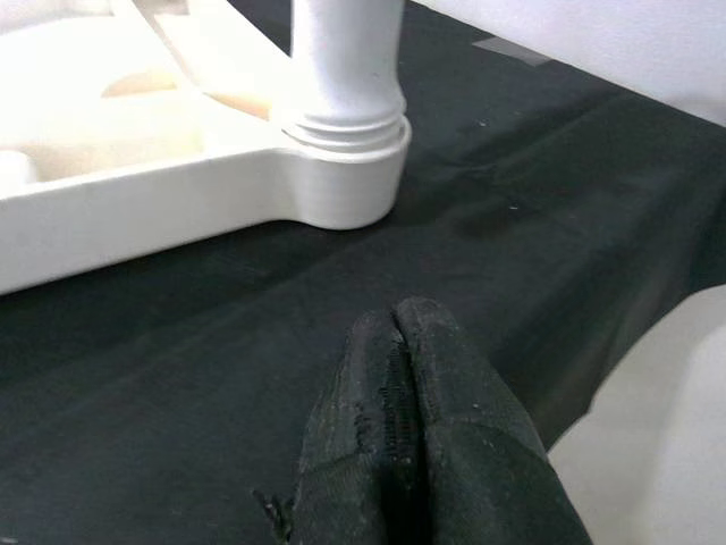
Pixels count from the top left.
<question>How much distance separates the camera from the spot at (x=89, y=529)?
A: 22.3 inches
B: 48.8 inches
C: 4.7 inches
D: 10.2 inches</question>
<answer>C: 4.7 inches</answer>
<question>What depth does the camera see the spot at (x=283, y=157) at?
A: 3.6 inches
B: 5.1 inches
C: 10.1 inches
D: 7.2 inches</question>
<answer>D: 7.2 inches</answer>
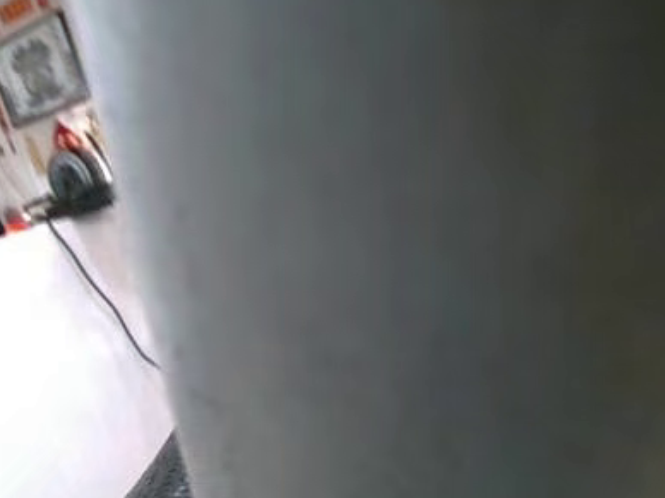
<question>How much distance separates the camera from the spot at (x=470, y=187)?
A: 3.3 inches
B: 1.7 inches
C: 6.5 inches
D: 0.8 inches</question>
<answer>B: 1.7 inches</answer>
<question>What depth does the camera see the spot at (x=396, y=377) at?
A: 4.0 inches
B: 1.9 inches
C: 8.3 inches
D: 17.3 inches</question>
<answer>B: 1.9 inches</answer>
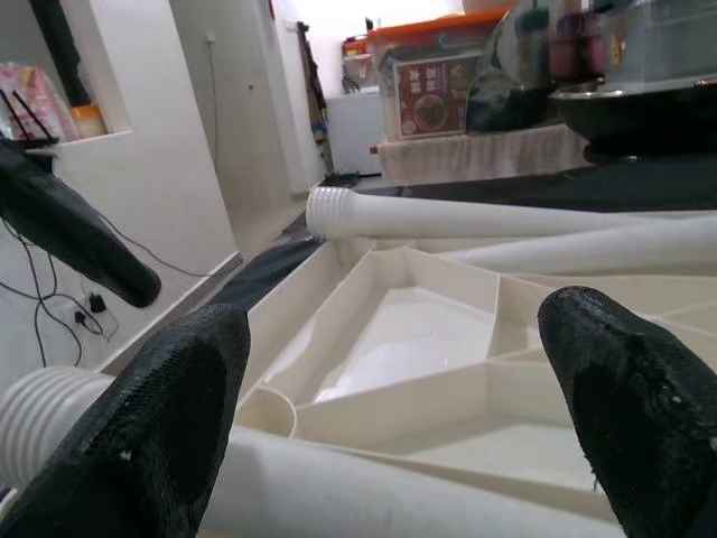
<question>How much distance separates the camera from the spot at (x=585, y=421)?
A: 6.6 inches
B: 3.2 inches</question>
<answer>B: 3.2 inches</answer>
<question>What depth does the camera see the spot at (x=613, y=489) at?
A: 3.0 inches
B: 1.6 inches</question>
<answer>A: 3.0 inches</answer>
